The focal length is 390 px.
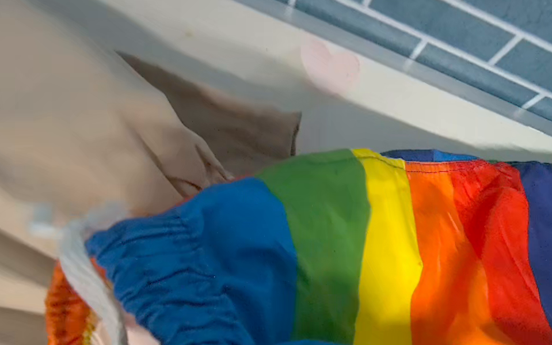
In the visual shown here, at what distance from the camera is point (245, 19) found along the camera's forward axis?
343mm

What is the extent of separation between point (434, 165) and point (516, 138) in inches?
4.69

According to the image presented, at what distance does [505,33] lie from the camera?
318 mm

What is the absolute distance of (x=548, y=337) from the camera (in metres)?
0.26

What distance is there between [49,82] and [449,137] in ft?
1.00

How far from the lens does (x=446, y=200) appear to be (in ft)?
0.96

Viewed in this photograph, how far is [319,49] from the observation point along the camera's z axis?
347 mm

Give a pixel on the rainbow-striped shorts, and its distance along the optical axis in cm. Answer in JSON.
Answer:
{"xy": [475, 299], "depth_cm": 25.3}

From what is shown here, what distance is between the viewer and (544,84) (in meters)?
0.35

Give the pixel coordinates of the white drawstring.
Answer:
(114, 329)

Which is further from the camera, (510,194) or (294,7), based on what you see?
(294,7)

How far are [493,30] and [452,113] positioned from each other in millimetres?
67

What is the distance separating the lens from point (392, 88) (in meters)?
0.35

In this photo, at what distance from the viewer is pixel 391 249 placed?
0.779 ft

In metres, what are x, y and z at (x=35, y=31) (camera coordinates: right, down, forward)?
(-0.135, -0.072, 0.239)

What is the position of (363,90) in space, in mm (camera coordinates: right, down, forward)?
(77, -64, 342)

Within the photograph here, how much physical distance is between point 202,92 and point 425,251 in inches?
7.60

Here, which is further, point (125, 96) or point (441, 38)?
point (441, 38)
